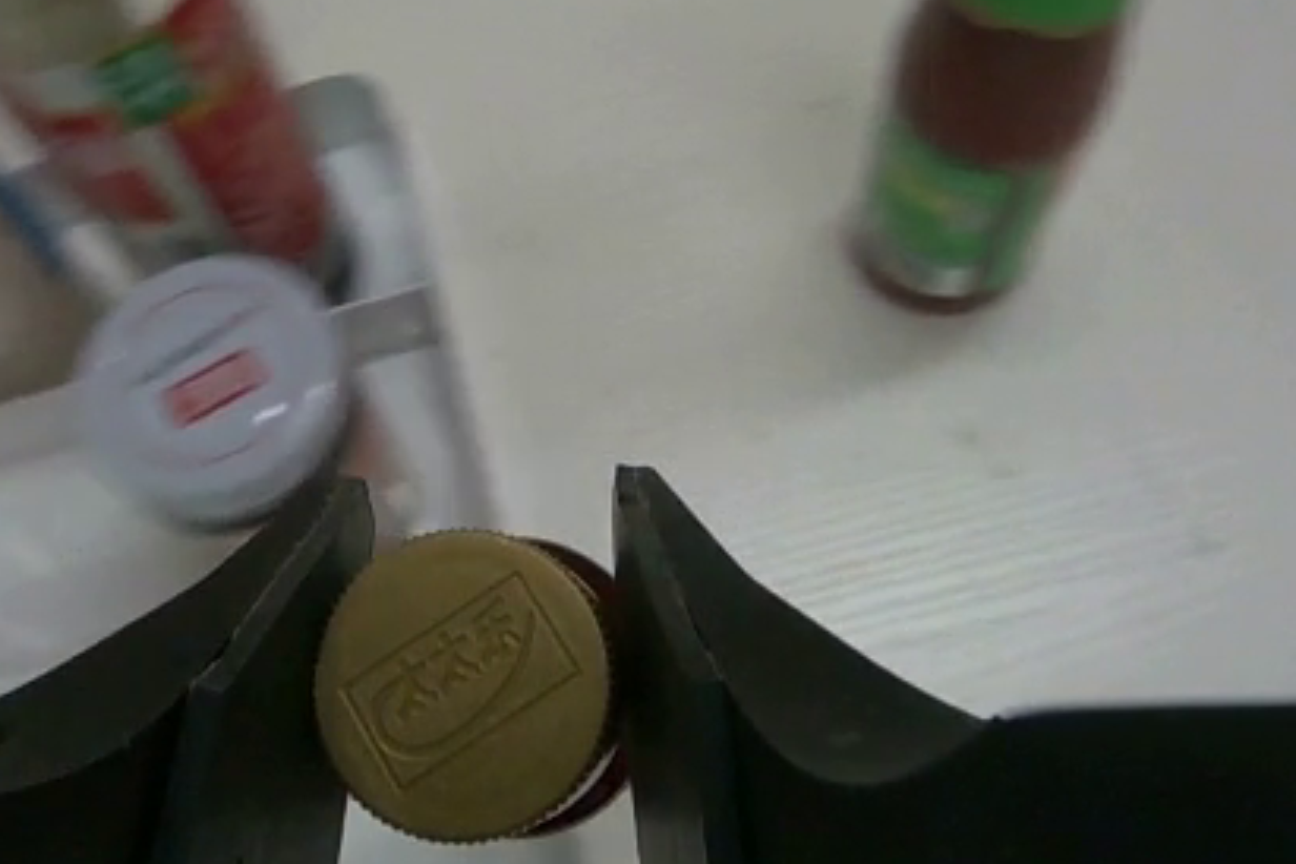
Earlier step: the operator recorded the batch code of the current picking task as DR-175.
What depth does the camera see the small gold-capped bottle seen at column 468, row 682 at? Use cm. 10.3 cm.
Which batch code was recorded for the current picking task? The recorded batch code was DR-175.
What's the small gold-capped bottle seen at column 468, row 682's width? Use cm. 2.5 cm.
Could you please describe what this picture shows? A dark two-fingered gripper is positioned around a container with a gold-coloured lid above a pale surface, with other blurred containers and part of a tray or bin nearby.
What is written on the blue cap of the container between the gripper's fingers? The cap is gold, not blue; it bears embossed characters.
